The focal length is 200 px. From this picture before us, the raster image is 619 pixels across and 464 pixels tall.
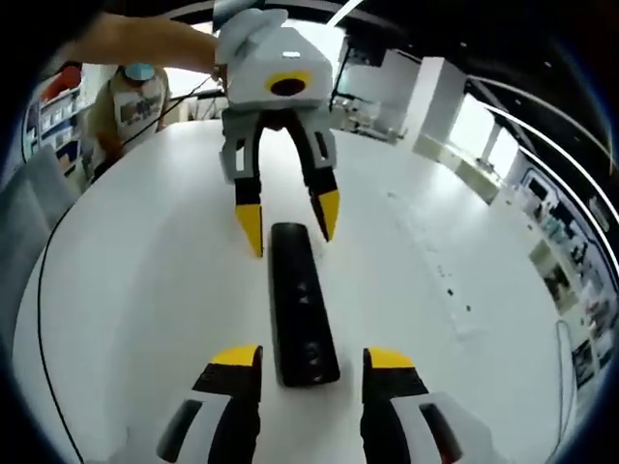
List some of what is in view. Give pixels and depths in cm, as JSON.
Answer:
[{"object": "remote", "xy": [298, 303], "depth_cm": 14.4}]

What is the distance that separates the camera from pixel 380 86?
2324 millimetres

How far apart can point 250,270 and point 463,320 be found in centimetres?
23.7

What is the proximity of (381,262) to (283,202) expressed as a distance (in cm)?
14.1

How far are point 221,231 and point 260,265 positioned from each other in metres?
0.061

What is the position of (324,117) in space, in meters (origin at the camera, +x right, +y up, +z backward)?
(0.012, 0.114, -0.152)

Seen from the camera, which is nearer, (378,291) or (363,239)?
(378,291)

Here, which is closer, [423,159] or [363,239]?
[363,239]

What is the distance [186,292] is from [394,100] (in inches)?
143.91

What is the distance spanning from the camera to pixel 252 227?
0.567 feet

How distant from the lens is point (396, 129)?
260.7 centimetres

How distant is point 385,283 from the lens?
194 mm

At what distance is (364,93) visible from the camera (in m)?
2.375

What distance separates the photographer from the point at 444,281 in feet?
0.701

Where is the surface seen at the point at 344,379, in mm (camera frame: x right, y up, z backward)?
(24, -94, -124)

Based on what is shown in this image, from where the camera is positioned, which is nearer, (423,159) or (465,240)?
(465,240)

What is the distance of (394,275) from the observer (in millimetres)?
205

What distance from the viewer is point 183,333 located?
0.120 m
